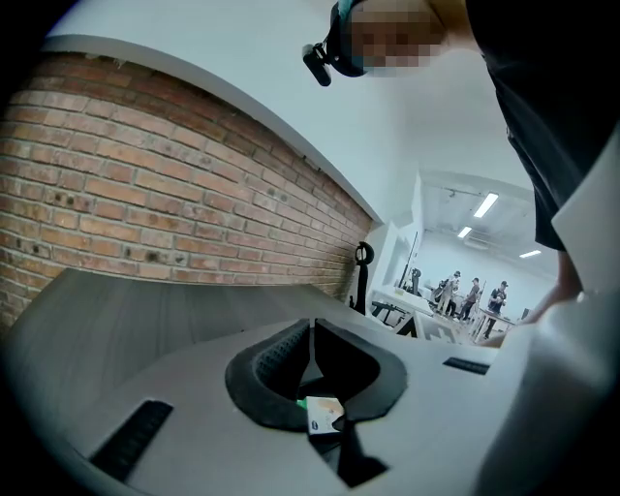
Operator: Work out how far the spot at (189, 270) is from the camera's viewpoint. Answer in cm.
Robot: about 54.0 centimetres
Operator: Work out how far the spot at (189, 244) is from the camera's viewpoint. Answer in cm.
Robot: about 51.8 centimetres
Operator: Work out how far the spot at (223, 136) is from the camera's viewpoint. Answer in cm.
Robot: about 47.9 centimetres
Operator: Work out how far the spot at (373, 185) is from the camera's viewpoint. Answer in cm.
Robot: about 118.9 centimetres
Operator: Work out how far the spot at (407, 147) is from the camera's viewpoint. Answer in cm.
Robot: about 152.6 centimetres
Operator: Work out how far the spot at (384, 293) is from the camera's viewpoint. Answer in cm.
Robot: about 189.6 centimetres
